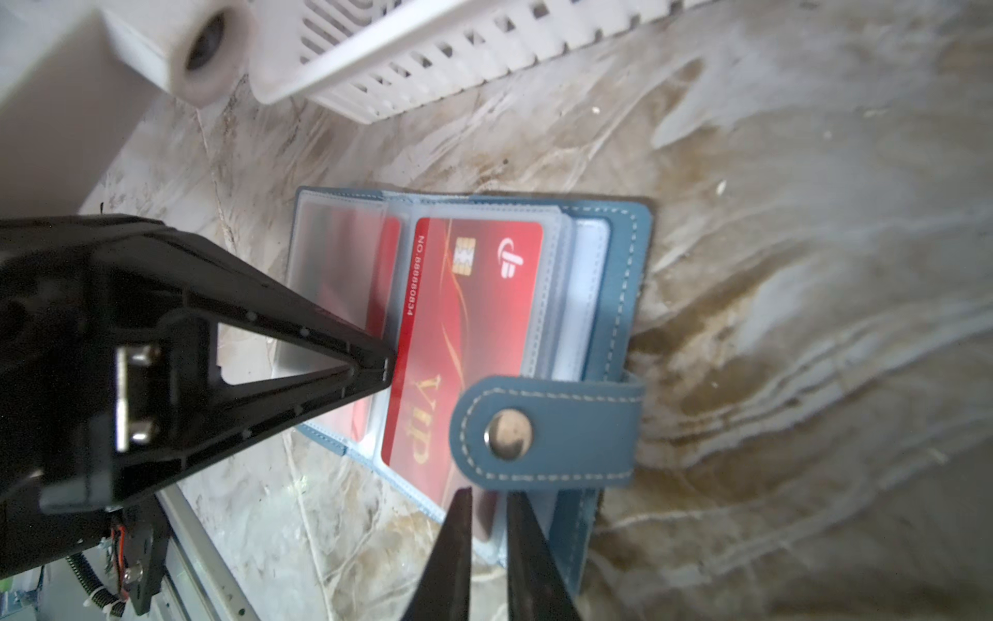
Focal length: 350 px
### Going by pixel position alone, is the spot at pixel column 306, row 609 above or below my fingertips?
Below.

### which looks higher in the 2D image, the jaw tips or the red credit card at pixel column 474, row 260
The red credit card at pixel column 474, row 260.

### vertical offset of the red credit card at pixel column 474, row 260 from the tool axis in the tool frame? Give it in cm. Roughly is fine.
Up by 5 centimetres.

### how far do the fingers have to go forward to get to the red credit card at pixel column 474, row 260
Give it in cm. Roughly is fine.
4 centimetres.

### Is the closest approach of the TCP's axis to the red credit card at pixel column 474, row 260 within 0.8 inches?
No.

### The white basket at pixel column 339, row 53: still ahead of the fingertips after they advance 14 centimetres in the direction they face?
No.

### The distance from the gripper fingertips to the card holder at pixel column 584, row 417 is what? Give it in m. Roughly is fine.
0.04 metres.

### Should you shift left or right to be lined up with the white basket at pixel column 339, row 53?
Left.

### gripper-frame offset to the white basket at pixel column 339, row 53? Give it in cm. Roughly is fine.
Left by 4 centimetres, up by 10 centimetres and forward by 6 centimetres.

